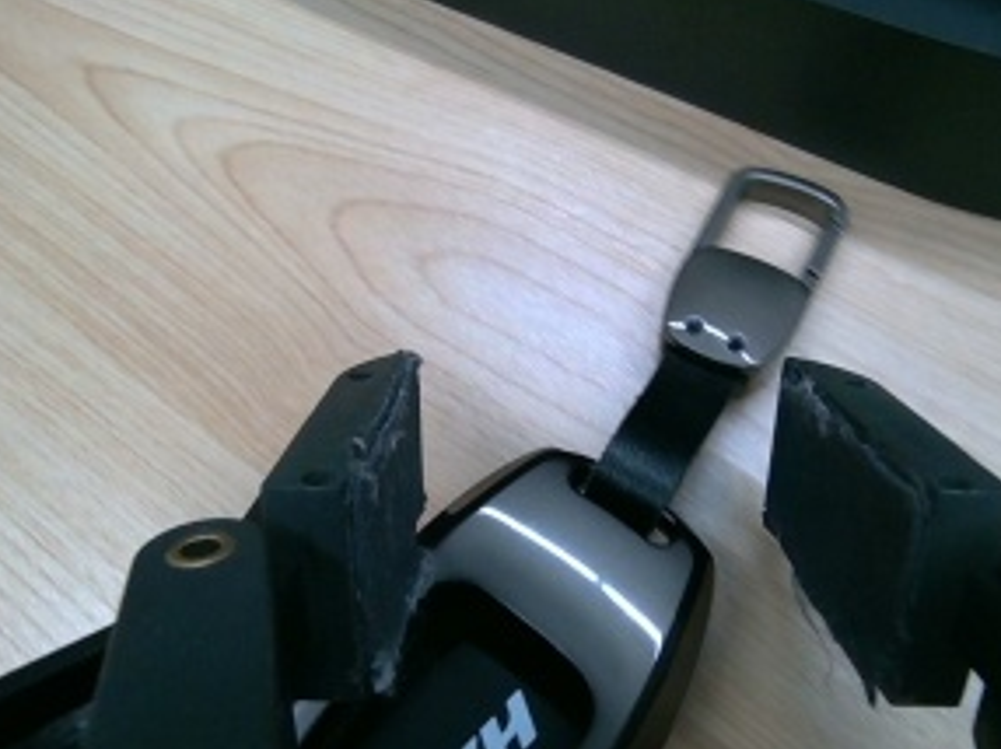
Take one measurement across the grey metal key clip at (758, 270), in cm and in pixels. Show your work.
Physical span ≈ 2.0 cm
Edge pixels: (699, 241), (806, 294)
Span in pixels = √((806 - 699)² + (294 - 241)²) = 119 px
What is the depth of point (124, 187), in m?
0.15
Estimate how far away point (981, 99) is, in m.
0.11
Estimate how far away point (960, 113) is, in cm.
11.7
